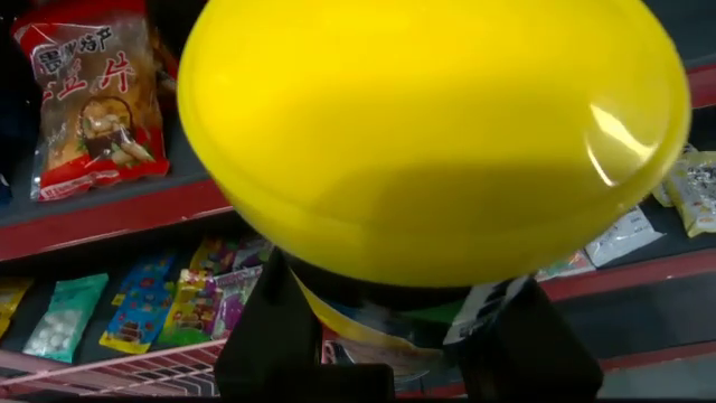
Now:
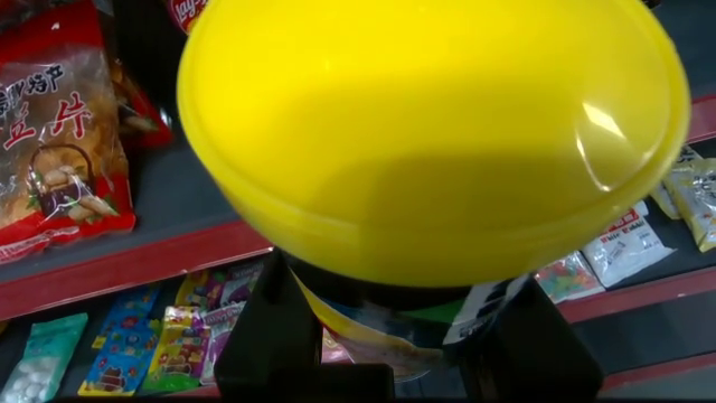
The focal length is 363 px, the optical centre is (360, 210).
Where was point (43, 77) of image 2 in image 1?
[93, 38]
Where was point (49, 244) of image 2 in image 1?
[93, 185]
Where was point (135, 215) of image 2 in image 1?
[169, 162]
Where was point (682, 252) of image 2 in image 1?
[671, 236]
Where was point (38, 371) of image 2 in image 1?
[62, 322]
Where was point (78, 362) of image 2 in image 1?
[99, 316]
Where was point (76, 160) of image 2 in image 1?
[120, 111]
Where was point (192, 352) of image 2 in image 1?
[205, 311]
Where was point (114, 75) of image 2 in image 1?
[153, 41]
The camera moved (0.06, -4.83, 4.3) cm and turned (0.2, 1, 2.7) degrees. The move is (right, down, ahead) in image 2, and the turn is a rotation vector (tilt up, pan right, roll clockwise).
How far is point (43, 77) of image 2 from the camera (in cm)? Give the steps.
In image 1: (93, 38)
Lens distortion: small
Corrected for the turn = (93, 38) rotated by (-0.2, -1, -2.7) degrees = (76, 50)
Parallax in x = 76 − 43 = 33 px
Pixels from centre = 76 − 360 = -284 px
Depth = (focal length × move right − pixels from centre × move ahead) / parallax = (363 × 0.06 − (-284) × 4.3) / 33 = (21.78 − (-1221.2)) / 33 = 1242.98 / 33 = 37.7 cm
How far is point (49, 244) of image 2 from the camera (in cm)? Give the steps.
In image 1: (93, 185)
Lens distortion: small
Corrected for the turn = (93, 185) rotated by (-0.2, -1, -2.7) degrees = (82, 199)
Parallax in y = 199 − 244 = -45 px
Pixels from centre = 199 − 210 = -11 px
Depth = (focal length × move down − pixels from centre × move ahead) / parallax = (363 × (-4.83) − (-11) × 4.3) / (-45) = (-1753.29 − (-47.3)) / (-45) = -1705.99 / (-45) = 37.9 cm
